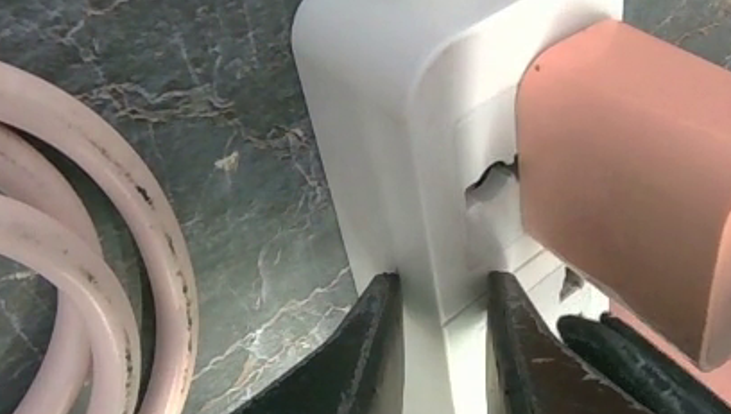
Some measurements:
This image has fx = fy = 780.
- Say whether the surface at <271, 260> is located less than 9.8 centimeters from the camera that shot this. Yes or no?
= no
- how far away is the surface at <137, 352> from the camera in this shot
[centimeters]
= 12.6
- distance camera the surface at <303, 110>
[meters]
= 0.139
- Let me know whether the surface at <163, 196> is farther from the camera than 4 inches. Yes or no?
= yes
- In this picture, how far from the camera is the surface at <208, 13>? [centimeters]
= 12.0
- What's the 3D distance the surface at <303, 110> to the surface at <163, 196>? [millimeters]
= 29
